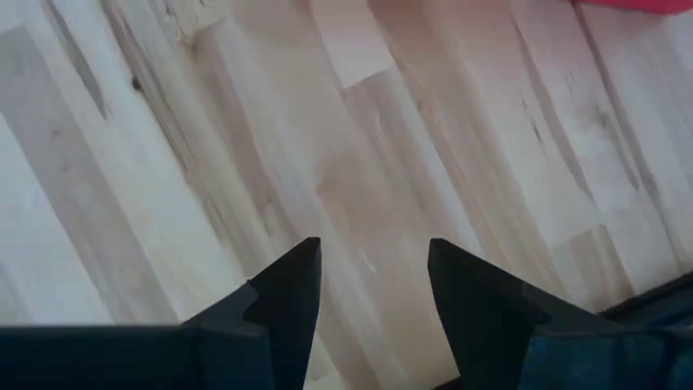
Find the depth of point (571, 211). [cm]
about 25.0 centimetres

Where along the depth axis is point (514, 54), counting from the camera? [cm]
about 24.3 centimetres

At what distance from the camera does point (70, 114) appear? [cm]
about 24.7 centimetres

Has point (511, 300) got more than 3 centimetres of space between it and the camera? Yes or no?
yes

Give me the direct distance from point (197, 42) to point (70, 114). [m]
about 0.104 metres

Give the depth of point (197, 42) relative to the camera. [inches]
about 9.6 inches

